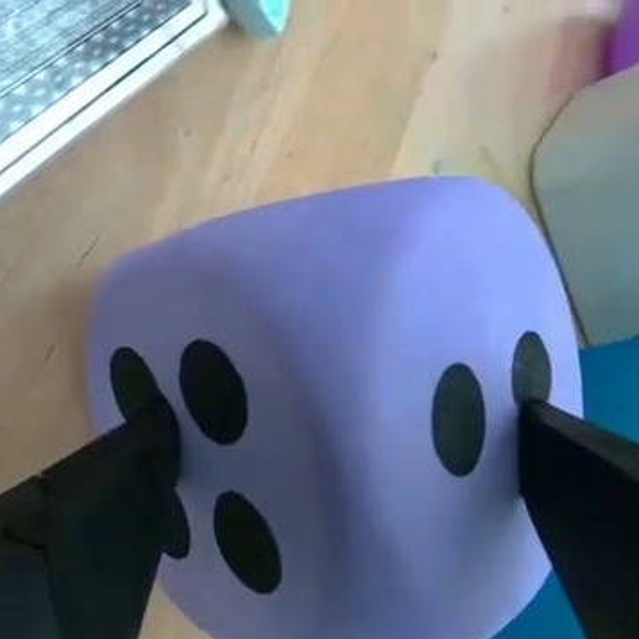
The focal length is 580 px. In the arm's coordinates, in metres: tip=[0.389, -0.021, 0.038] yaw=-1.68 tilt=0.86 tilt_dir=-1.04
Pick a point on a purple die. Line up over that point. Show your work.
Purple die: pixel (337, 394)
Spot straight below the gripper: (344, 422)
Offset right in the image ≈ -0.026 m
Offset up in the image ≈ 0.005 m
Image right, in the arm's axes = (cos(yaw), sin(yaw)) = (cos(-1.68), sin(-1.68)) = (-0.109, -0.994)
Image up, in the arm's axes = (-sin(yaw), cos(yaw)) = (0.994, -0.109)
Move = offset right × image right + offset up × image up = -0.026 × (-0.109, -0.994) + 0.005 × (0.994, -0.109) = (0.008, 0.025) m
New position = tip + move = (0.389, -0.021) + (0.008, 0.025) = (0.397, 0.004) m
Distance to move = √(0.008² + 0.025²) = 0.026 m
Lined up before moving (within 0.02 m)? 0.026 ≥ 0.02, so no
